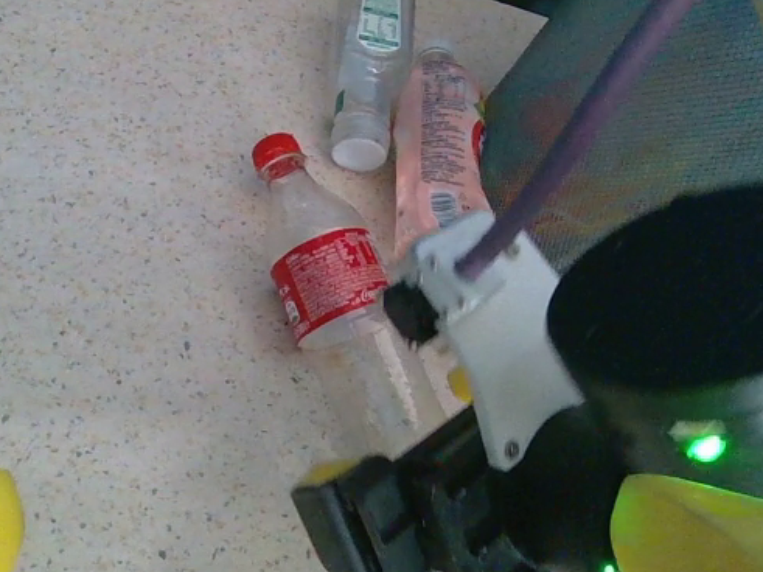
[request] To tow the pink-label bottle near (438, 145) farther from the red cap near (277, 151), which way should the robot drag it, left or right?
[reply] Right
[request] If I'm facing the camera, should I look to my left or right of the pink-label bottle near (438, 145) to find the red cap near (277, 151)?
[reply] Right
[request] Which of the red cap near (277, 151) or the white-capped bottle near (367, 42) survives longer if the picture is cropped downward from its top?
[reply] The red cap
